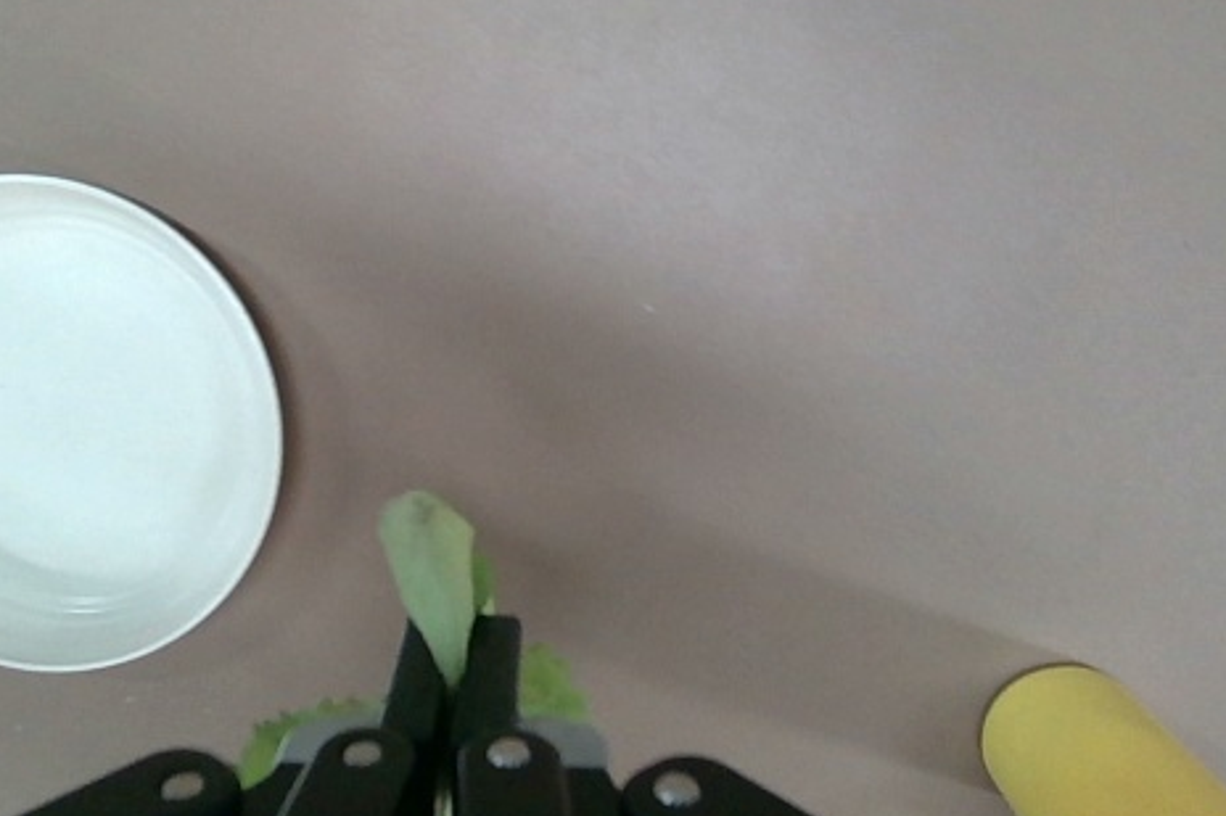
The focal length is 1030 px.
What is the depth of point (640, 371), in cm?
40.2
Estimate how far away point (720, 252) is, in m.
0.394
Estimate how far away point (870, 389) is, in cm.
39.7
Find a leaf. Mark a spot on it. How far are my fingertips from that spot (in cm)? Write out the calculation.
Where the fingertips would meet: at (467, 680), depth: about 16.4 cm
Leaf: at (426, 534), depth: about 16.9 cm
Ahead = object depth - fingertip depth = 16.9 - 16.4 = 0.5 cm
Right of the fingertips: about -0.7 cm
Down from the fingertips: about -2.2 cm
Straight-line distance = sqrt(ahead^2 + right^2 + down^2) = sqrt(0.5^2 + (-0.7)^2 + (-2.2)^2) = 2.4 cm
